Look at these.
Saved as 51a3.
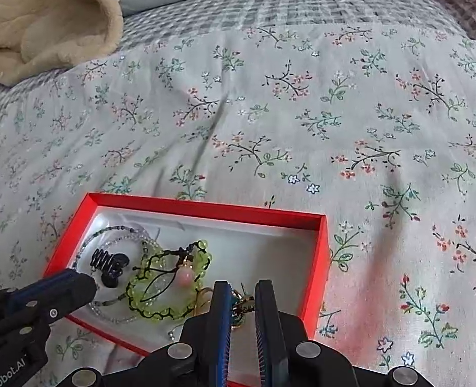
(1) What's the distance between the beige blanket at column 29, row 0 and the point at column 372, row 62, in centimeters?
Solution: 93.9 centimeters.
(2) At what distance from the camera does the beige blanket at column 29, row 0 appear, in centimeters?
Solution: 64.6 centimeters.
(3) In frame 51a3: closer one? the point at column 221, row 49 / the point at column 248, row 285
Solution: The point at column 248, row 285.
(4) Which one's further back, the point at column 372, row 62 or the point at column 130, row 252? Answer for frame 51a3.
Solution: The point at column 372, row 62.
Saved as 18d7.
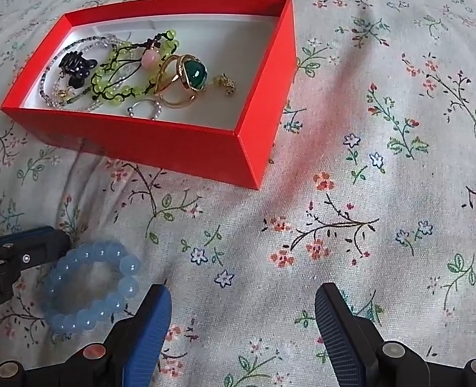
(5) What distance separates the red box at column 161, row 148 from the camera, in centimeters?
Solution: 15.2 centimeters.
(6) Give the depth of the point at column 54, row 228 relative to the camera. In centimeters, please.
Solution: 19.0 centimeters.
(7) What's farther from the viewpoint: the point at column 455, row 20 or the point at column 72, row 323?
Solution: The point at column 455, row 20.
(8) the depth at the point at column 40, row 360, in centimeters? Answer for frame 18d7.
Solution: 15.4 centimeters.
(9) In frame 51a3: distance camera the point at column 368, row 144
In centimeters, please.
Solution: 25.7 centimeters.
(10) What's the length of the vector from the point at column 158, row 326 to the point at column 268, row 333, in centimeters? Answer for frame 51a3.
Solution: 10.1 centimeters.
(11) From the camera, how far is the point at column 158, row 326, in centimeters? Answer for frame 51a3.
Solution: 16.4 centimeters.
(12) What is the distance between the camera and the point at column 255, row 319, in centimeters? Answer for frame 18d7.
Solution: 14.6 centimeters.
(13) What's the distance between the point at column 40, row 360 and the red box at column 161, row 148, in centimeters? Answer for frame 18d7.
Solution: 15.9 centimeters.
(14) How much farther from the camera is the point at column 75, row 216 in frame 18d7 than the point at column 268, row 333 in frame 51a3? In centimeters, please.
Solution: 10.2 centimeters.
